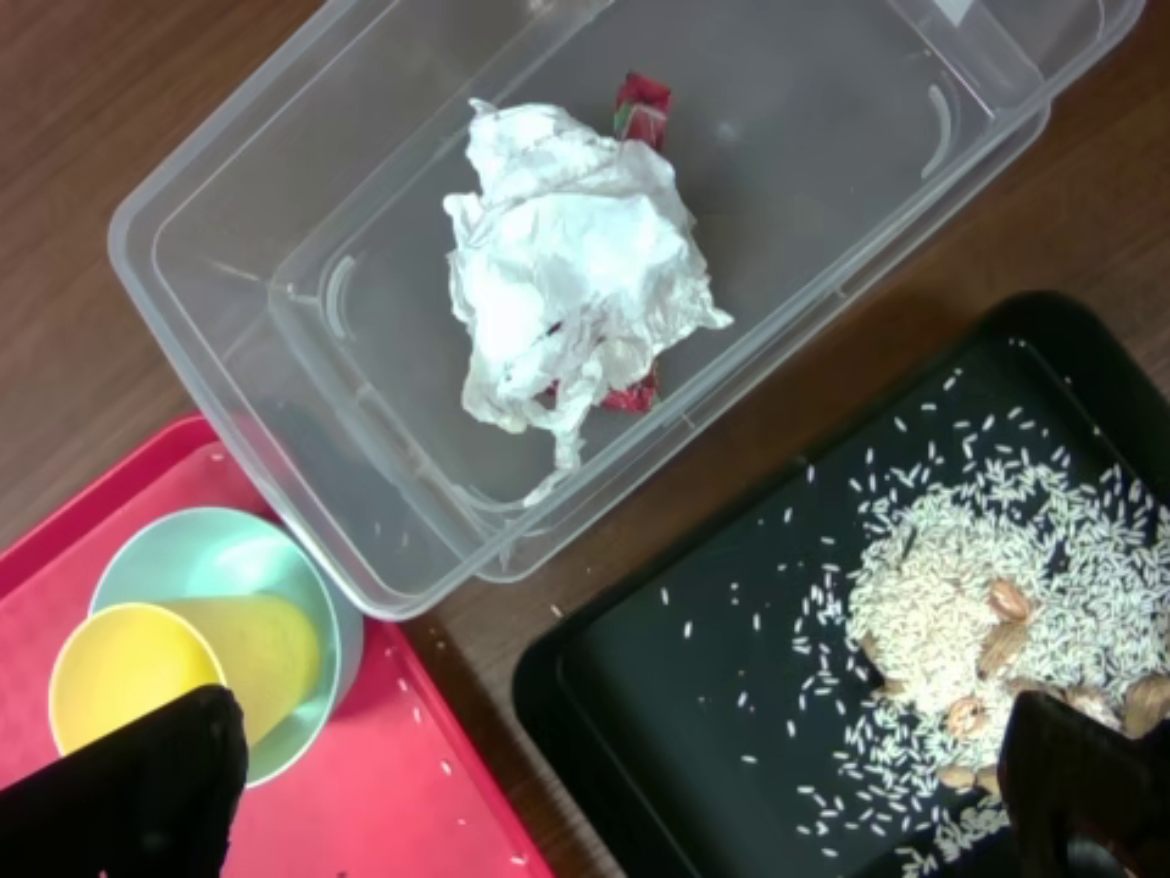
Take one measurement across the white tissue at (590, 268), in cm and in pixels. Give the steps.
True size ≈ 10.1 cm
Endpoints: (459, 318), (692, 230)
Apparent size = √((692 − 459)² + (318 − 230)²) = 249 px
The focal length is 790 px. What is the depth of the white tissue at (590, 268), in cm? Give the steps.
Depth = focal length × true size ÷ apparent size = 790 × 10.1 ÷ 249 = 32.0 cm
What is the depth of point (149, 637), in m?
0.302
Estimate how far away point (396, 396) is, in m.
0.370
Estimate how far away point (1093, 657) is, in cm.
32.0
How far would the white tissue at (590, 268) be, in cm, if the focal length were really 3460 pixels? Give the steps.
Depth = focal length × true size ÷ apparent size = 3460 × 10.1 ÷ 249 = 140.3 cm
